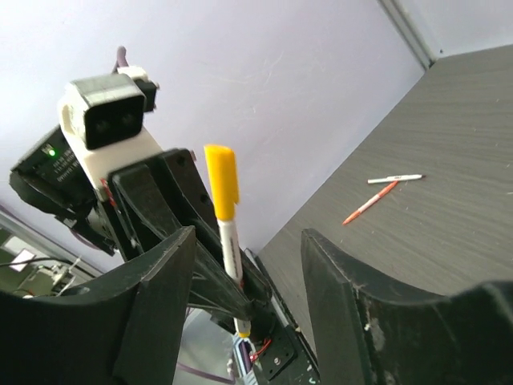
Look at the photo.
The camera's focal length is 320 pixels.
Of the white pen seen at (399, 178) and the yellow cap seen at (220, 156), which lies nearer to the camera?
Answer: yellow cap
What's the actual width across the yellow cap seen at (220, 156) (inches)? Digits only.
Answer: 0.5
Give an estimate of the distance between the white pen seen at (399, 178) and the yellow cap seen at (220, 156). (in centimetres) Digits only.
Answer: 54.8
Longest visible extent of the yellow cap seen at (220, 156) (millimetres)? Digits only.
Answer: 42
